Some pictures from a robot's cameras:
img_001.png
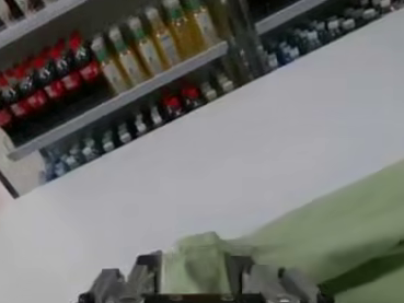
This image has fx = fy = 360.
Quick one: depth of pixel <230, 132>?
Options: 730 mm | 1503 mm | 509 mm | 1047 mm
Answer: 509 mm
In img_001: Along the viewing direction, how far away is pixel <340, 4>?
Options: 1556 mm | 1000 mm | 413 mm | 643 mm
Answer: 1556 mm
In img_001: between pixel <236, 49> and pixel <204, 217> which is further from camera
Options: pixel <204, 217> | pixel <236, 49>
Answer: pixel <236, 49>
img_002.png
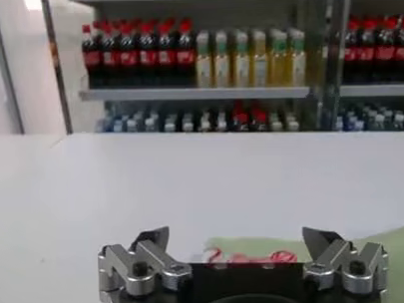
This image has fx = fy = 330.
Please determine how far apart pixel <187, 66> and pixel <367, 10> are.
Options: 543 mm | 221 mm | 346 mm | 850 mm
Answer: 850 mm
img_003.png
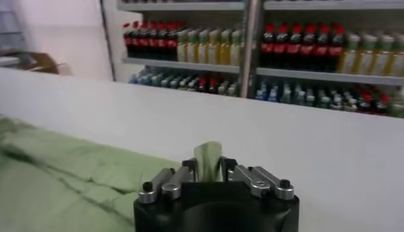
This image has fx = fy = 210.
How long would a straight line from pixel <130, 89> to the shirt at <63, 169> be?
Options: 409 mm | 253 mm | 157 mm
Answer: 409 mm
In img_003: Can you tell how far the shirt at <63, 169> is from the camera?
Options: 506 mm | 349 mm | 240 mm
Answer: 349 mm
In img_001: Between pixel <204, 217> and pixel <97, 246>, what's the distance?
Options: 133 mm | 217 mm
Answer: 133 mm
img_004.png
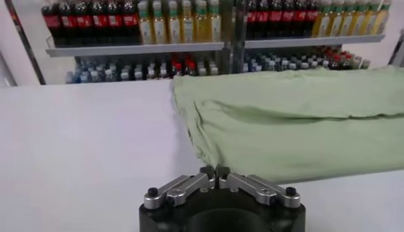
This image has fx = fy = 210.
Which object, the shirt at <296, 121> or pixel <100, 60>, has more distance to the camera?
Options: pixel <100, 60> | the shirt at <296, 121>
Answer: pixel <100, 60>
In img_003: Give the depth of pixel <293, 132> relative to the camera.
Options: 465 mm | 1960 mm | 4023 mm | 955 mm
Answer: 465 mm
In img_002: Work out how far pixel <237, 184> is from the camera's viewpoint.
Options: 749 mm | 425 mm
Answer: 425 mm
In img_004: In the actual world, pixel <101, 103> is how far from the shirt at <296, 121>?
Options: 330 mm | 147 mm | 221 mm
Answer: 330 mm
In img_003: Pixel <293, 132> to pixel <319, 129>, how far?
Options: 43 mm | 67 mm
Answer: 67 mm
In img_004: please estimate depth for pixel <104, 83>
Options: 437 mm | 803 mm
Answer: 437 mm
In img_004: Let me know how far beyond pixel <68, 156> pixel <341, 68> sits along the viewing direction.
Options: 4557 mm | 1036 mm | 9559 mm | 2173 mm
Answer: 1036 mm
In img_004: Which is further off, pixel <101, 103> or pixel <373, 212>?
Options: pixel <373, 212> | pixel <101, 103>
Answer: pixel <101, 103>
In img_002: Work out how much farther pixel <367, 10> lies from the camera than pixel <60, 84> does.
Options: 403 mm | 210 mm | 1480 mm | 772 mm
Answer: 210 mm
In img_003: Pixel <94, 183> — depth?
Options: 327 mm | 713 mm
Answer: 327 mm
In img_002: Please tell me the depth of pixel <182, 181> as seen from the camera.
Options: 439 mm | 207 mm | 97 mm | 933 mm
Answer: 439 mm
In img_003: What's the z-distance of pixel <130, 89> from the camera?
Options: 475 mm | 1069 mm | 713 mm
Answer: 713 mm
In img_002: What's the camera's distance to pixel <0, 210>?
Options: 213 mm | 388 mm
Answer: 388 mm
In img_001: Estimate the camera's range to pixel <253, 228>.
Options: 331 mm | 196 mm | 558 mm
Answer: 331 mm
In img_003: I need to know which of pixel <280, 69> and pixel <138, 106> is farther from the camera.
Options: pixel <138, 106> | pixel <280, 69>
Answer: pixel <280, 69>
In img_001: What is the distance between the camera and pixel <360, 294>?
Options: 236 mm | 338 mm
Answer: 236 mm
